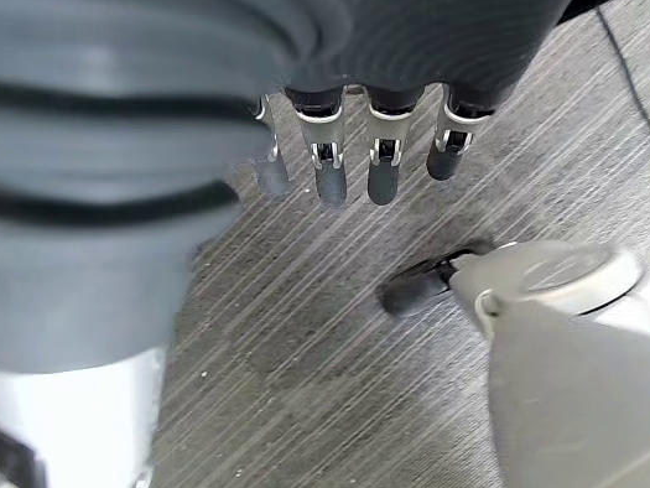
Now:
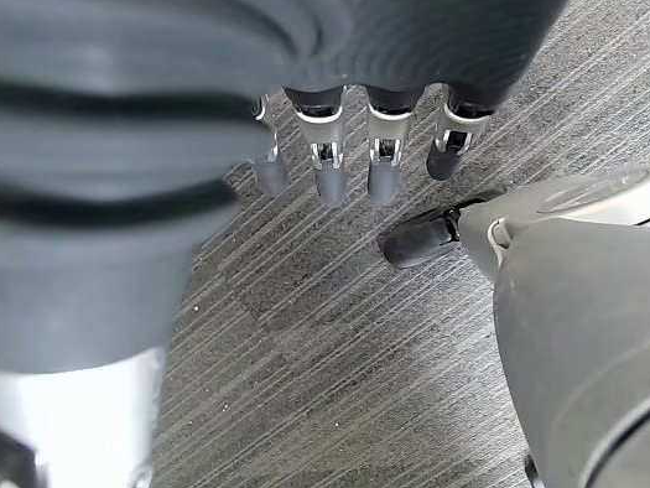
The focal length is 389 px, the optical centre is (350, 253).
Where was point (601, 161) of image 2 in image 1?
[577, 204]
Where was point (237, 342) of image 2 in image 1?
[246, 404]
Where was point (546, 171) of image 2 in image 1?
[527, 218]
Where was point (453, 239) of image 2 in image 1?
[448, 288]
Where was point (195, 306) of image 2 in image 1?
[202, 372]
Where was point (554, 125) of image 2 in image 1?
[528, 175]
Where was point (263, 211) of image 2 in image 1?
[262, 274]
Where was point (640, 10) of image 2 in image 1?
[595, 67]
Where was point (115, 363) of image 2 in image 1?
on the gripper
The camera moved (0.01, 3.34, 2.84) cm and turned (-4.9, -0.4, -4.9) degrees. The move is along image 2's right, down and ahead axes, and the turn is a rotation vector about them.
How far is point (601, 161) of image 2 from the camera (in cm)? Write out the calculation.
Match in image 1: (577, 204)
Lens distortion: small
With the camera's turn undone = (577, 204) rotated by (4.9, 0.4, 4.9) degrees = (588, 190)
Shift in y = 190 - 161 = 29 px
Pixels from centre = 190 - 253 = -63 px
Depth = (focal length * move down - pixels from centre * move ahead) / shift = (389 * 3.34 - (-63) * 2.84) / 29 = (1299.26 - (-178.92)) / 29 = 1478.18 / 29 = 51.0 cm
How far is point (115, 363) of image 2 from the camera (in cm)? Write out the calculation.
Match in image 1: it moves with the camera, so can't triangulate
Depth by eye ≈ 6.1 cm
